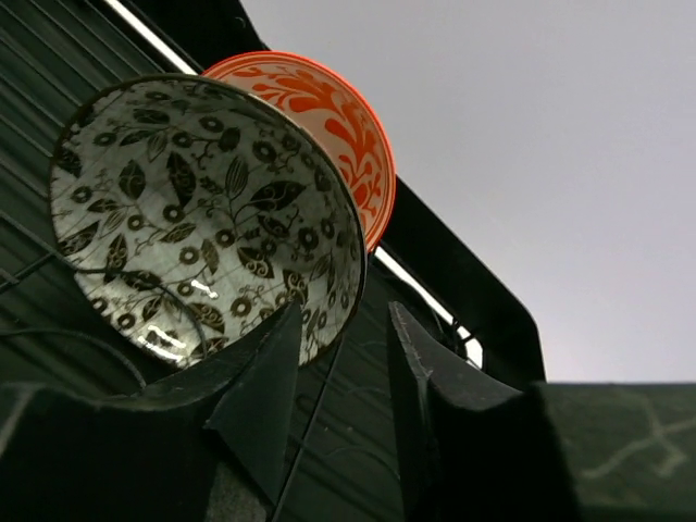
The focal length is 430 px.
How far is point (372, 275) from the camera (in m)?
0.339
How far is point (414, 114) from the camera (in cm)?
37.8
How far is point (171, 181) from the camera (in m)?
0.169
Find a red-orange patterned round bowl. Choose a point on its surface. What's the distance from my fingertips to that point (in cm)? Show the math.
Where the fingertips would meet: at (341, 311), depth ~ 14.9 cm
Red-orange patterned round bowl: at (302, 87), depth ~ 19.5 cm
Ahead = object depth - fingertip depth = 19.5 - 14.9 = 4.6 cm
Right of the fingertips ~ -1.9 cm
Down from the fingertips ~ -9.7 cm
Total distance = sqrt(ahead**2 + right**2 + down**2) = sqrt(4.6**2 + (-1.9)**2 + (-9.7)**2) = 10.9 cm
